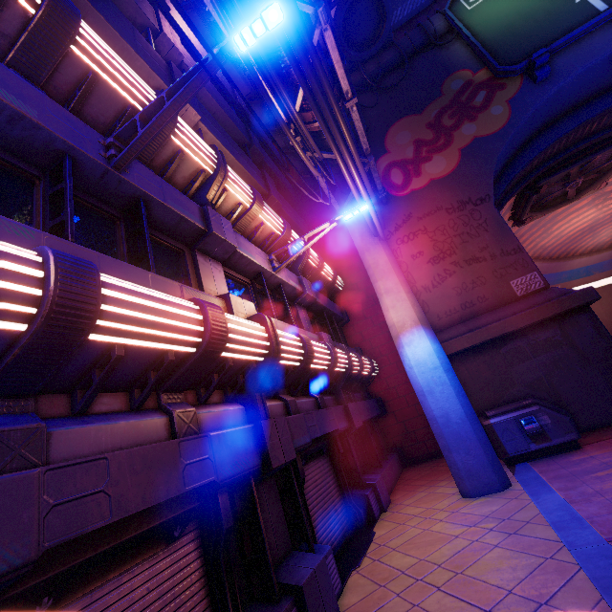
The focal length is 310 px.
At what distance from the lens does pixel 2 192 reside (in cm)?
379

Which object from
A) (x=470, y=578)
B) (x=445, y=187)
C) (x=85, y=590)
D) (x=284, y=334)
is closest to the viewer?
(x=85, y=590)

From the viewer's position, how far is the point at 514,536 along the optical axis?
509 cm

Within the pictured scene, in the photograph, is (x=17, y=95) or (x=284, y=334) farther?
(x=284, y=334)

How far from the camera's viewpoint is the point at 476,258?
12078 millimetres

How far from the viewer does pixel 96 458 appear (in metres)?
2.79

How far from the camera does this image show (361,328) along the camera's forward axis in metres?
15.4

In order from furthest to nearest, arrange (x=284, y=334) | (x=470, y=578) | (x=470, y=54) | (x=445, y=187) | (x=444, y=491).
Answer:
(x=470, y=54) → (x=445, y=187) → (x=444, y=491) → (x=284, y=334) → (x=470, y=578)

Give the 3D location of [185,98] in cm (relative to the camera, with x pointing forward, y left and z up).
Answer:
(446, 176, 302)

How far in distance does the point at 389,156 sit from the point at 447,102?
3353mm

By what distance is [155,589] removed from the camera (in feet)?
10.8

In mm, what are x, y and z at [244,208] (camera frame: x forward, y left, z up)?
(8625, 1738, 2736)

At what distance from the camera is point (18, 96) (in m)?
3.75

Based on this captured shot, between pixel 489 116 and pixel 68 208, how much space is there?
15897 mm

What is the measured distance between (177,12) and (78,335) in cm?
1562

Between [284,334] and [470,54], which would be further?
[470,54]

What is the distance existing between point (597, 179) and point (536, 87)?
37.3ft

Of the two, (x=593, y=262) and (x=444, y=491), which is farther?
(x=593, y=262)

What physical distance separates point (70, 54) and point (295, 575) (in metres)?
8.46

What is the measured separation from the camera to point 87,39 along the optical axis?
15.3ft

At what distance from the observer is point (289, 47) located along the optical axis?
625 cm

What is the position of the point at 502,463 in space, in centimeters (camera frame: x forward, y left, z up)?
(909, -583, -467)

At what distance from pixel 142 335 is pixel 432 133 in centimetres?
1551
